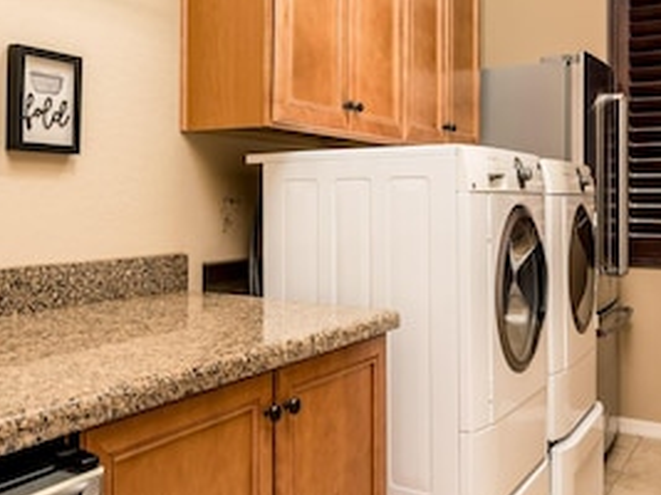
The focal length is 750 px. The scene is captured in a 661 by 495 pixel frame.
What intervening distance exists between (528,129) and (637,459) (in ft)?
5.46

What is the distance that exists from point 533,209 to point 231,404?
136 centimetres

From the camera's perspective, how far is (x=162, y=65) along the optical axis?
2.12 metres

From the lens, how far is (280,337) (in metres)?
1.40

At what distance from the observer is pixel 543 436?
7.86 ft

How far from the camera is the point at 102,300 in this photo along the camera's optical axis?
6.18 feet

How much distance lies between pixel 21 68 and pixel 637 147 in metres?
3.24

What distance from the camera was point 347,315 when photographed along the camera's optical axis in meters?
1.72

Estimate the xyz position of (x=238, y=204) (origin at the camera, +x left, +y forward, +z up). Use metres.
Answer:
(0.31, 2.45, 0.14)

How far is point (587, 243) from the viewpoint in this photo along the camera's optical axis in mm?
2888

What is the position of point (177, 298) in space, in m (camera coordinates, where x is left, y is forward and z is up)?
(0.43, 2.03, -0.14)

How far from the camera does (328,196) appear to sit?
206cm

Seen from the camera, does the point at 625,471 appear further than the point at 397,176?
Yes

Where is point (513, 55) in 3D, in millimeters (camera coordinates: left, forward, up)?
(-979, 4291, 1039)

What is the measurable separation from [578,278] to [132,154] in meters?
1.62

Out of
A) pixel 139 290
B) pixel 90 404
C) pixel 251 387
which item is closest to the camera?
pixel 90 404

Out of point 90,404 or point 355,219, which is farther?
point 355,219

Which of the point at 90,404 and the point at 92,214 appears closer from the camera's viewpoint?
the point at 90,404

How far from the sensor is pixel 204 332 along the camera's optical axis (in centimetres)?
144

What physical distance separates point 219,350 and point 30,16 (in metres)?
0.99

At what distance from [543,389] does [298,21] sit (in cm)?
133

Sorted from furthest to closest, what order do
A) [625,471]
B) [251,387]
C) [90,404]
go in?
1. [625,471]
2. [251,387]
3. [90,404]

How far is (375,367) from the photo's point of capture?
1724 mm
